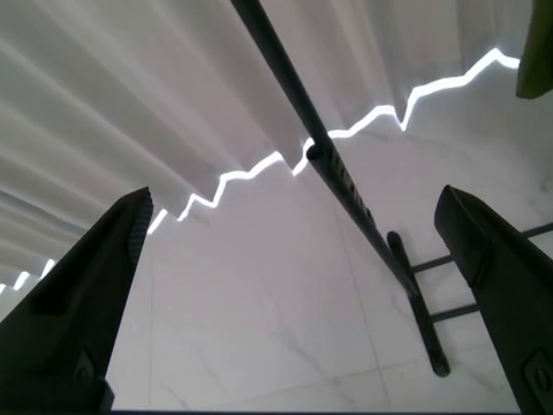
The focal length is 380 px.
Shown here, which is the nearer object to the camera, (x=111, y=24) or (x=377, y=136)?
(x=111, y=24)

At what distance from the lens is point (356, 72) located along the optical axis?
1.25m

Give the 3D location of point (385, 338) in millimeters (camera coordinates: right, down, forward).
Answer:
(305, 367, 1060)

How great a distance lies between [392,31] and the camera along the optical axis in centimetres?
113.9

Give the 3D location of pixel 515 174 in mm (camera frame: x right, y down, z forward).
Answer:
(694, -96, 1107)

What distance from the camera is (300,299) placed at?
122.8cm

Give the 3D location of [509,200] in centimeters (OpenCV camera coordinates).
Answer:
(66.1, -2.1, 108.0)

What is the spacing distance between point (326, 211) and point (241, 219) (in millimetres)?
354

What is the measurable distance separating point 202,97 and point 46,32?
1.490ft

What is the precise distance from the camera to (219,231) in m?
1.52

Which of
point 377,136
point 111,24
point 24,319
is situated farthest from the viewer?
point 377,136

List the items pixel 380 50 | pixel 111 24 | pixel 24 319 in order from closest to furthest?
pixel 24 319, pixel 111 24, pixel 380 50

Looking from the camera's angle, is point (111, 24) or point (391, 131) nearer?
point (111, 24)

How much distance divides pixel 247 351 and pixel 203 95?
84.6 cm

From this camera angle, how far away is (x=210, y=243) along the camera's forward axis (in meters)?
1.51

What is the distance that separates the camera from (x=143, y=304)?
151.8 cm

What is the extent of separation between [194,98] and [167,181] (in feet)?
1.43

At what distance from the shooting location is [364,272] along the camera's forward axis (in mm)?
1175

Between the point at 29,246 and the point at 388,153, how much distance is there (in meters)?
1.60

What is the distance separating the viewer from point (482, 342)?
0.95 m

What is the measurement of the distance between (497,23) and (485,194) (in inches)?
21.53

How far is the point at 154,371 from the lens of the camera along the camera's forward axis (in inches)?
52.85

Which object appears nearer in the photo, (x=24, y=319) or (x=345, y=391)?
(x=24, y=319)
